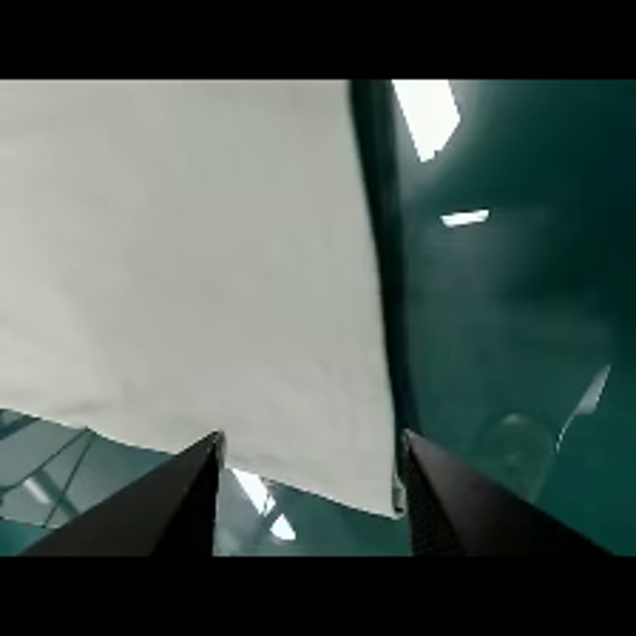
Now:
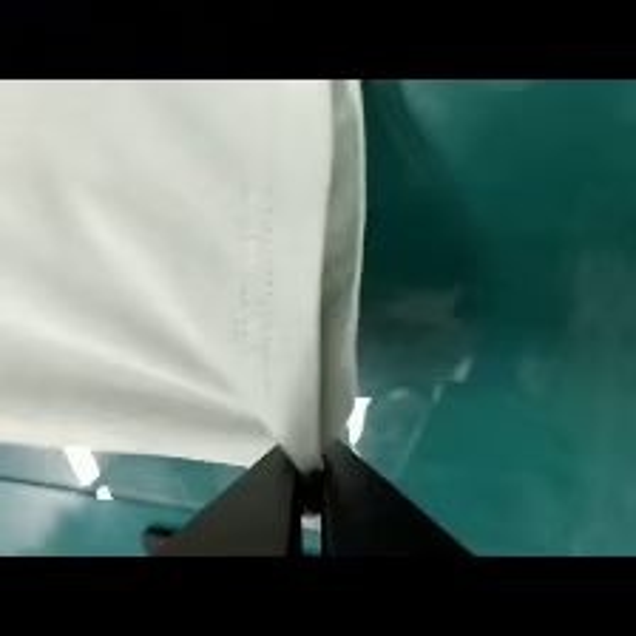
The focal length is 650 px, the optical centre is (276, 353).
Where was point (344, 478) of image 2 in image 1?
on the gripper
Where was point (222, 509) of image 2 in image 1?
on the gripper
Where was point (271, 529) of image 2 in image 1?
on the gripper
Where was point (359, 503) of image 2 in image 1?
on the gripper
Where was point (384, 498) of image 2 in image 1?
on the gripper
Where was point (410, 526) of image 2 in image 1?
on the gripper
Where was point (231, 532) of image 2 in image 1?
on the gripper
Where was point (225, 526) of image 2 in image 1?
on the gripper
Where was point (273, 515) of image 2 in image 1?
on the gripper
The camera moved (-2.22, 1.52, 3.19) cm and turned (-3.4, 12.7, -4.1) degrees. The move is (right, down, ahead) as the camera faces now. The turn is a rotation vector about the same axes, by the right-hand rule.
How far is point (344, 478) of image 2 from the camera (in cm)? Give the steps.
In image 1: it moves with the camera, so can't triangulate
Depth by eye ≈ 13.4 cm
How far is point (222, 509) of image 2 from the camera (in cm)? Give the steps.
In image 1: it moves with the camera, so can't triangulate
Depth by eye ≈ 12.0 cm
